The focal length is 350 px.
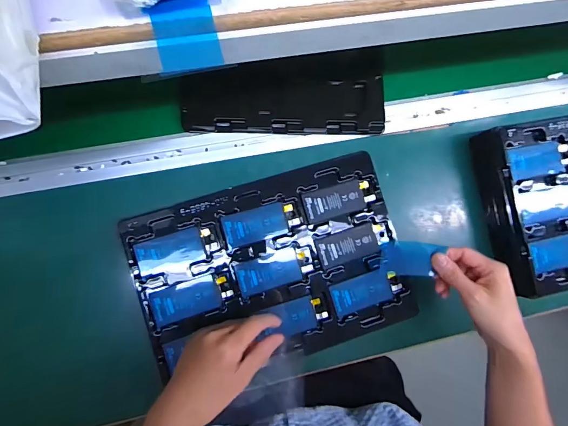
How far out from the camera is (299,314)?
0.443 metres

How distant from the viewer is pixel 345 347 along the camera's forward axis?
1.544 ft

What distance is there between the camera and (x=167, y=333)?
0.416m

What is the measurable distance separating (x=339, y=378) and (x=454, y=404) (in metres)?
0.405

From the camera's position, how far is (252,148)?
18.78 inches

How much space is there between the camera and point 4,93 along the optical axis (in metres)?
0.183

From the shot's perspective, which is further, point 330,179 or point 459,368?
point 459,368

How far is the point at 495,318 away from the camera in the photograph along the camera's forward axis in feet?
1.231

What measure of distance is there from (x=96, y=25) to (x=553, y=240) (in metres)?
0.561

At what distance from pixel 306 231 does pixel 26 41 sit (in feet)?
1.088

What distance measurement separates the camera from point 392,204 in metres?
0.488

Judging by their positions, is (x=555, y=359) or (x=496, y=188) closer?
(x=496, y=188)

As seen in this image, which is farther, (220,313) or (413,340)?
(413,340)

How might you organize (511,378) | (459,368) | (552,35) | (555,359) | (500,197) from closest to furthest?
1. (511,378)
2. (500,197)
3. (552,35)
4. (459,368)
5. (555,359)

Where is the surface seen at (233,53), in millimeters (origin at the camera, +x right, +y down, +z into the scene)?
(-42, -133, 290)

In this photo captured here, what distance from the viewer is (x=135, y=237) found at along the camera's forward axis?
419 mm

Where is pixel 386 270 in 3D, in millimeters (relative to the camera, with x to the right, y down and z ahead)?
(136, 76, 461)

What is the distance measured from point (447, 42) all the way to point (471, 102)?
7.54 inches

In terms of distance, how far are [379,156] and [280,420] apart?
36.2 cm

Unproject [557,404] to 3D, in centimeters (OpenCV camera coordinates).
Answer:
(106.1, 74.3, 134.7)

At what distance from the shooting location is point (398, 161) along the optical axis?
0.497 meters

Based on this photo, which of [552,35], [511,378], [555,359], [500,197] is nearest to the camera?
[511,378]

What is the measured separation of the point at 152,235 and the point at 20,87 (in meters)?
0.252
